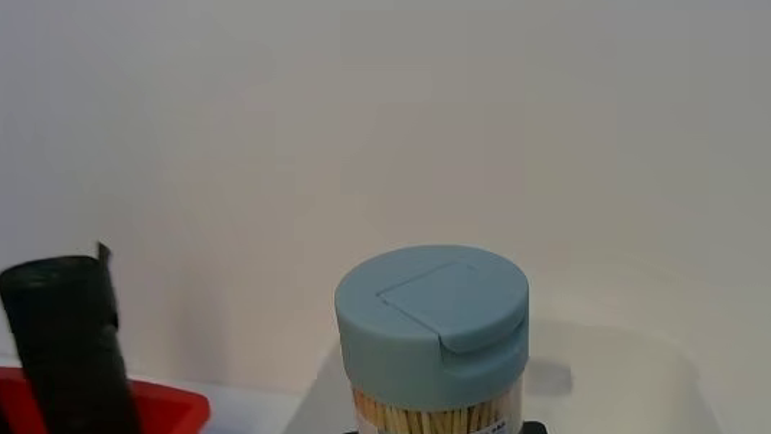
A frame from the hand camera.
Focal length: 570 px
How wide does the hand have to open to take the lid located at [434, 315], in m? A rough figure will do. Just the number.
0.04
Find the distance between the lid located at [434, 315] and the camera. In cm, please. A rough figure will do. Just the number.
12
